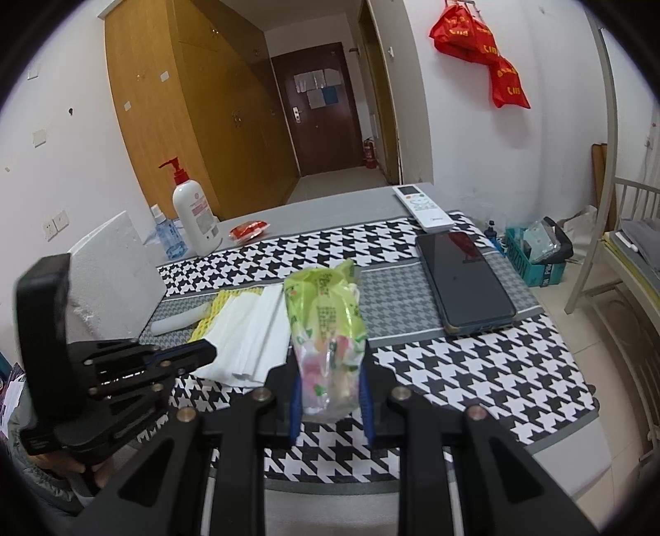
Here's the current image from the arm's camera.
Input: Is the breadth of the green plastic snack bag smaller than 6.1 centimeters? Yes or no?
Output: yes
Input: From this vantage point, how far off is the red snack packet located at (246, 231)? Round it.
Output: 43 centimeters
